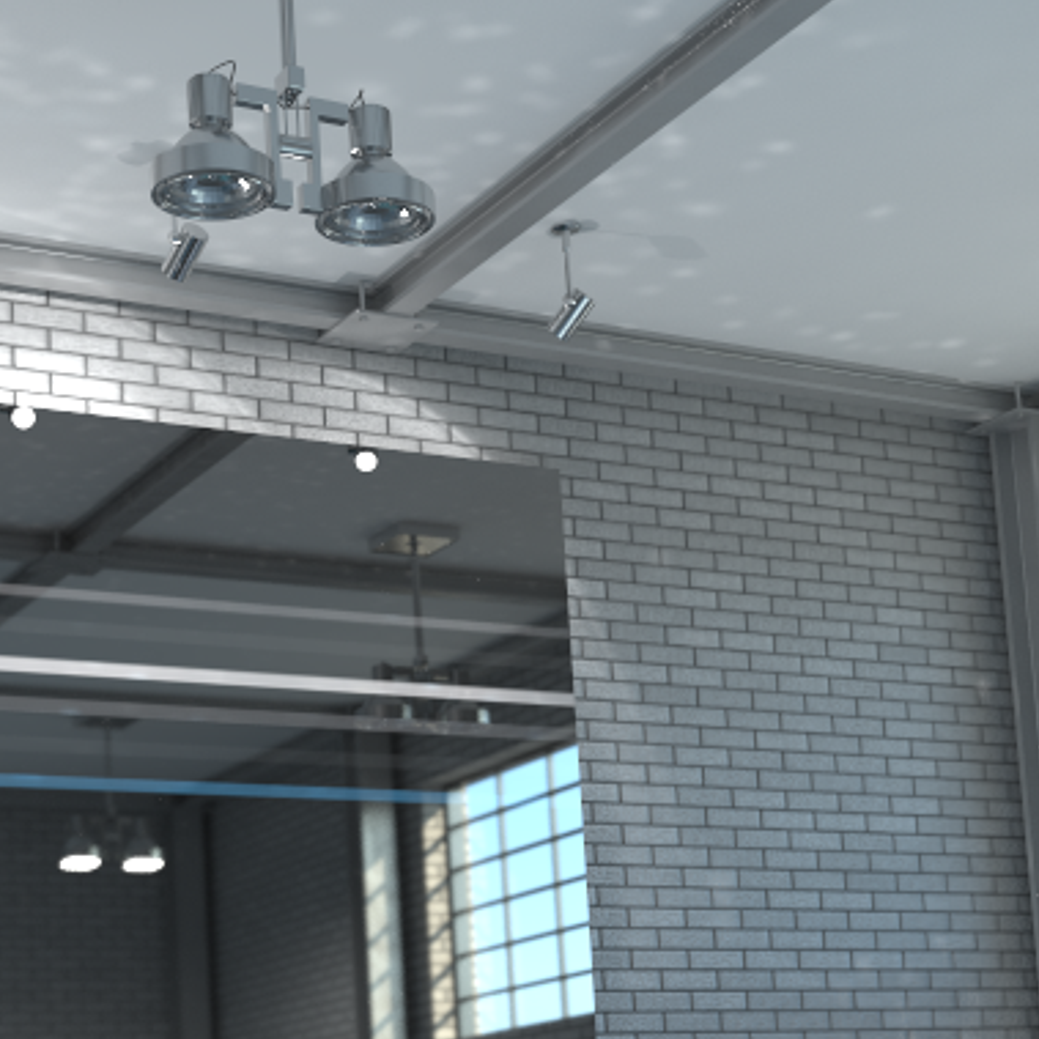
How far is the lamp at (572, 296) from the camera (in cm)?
750.1
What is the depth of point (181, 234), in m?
6.804
